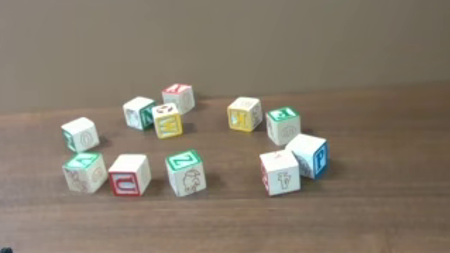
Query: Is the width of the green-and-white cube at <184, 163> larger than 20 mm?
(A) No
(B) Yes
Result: (B) Yes
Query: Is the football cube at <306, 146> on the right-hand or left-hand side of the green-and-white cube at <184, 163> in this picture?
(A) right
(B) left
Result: (A) right
